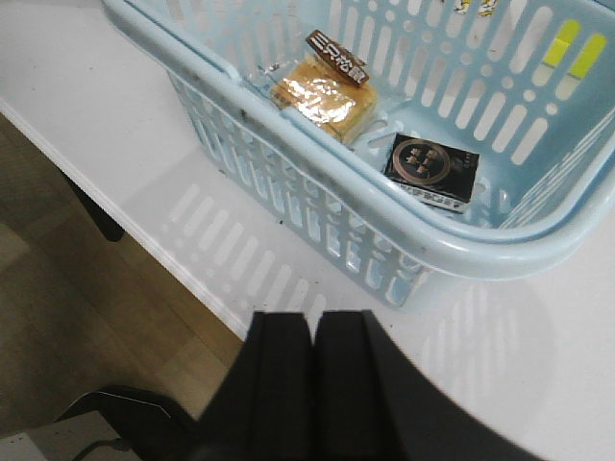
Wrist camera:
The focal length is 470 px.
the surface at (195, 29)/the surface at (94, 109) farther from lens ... the surface at (94, 109)
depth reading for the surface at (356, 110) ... 40.8 centimetres
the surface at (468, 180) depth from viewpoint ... 39.4 centimetres
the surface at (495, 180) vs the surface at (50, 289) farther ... the surface at (50, 289)
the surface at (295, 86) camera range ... 41.5 centimetres
